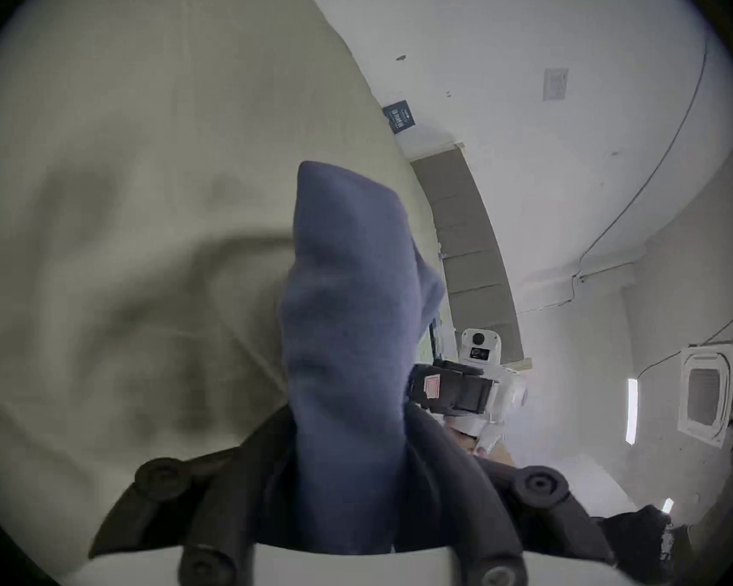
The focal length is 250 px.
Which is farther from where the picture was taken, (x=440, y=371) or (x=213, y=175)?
(x=440, y=371)

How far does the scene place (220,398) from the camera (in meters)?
0.09

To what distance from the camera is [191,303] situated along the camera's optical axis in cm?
8.8

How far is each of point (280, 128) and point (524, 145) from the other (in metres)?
1.71

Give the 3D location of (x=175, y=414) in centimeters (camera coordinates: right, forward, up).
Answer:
(-7.5, 7.0, -4.9)

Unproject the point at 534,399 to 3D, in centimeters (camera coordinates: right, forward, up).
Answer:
(372.9, 428.1, -239.6)

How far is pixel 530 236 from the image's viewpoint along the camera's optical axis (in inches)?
95.03

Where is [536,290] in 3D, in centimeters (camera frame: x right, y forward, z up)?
(394.5, 481.8, 1.2)

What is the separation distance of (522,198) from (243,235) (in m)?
2.31

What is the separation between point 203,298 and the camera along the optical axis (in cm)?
9.4

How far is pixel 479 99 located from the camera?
2.928 ft

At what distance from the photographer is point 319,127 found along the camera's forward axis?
0.24 metres

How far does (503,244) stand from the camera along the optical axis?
2613 millimetres

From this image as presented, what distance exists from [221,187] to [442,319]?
831mm

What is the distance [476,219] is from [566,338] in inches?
217.20

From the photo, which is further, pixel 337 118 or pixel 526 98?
pixel 526 98

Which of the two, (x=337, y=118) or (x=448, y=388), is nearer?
(x=448, y=388)

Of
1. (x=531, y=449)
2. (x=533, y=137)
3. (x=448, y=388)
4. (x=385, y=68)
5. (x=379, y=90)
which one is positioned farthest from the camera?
(x=531, y=449)

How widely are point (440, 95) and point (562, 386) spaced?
600.7cm

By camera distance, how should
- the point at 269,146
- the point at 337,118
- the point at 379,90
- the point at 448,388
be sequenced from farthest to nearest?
the point at 379,90, the point at 337,118, the point at 448,388, the point at 269,146

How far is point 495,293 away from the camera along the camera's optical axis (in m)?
0.93

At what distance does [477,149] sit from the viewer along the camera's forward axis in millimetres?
1244

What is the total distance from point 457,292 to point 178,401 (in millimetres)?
1021
